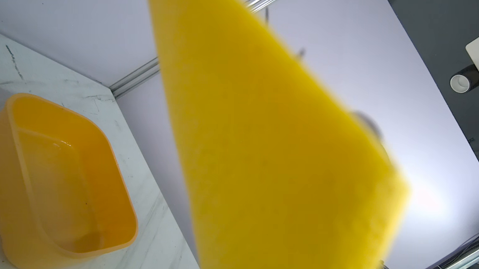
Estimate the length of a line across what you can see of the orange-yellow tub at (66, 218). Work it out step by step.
Physical size ≈ 23.7 cm
Edge pixels: (23, 94), (79, 262)
Apparent size = √((79 − 23)² + (262 − 94)²) = 177 px
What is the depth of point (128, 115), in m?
0.730
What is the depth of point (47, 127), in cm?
36.3
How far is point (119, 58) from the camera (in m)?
0.633
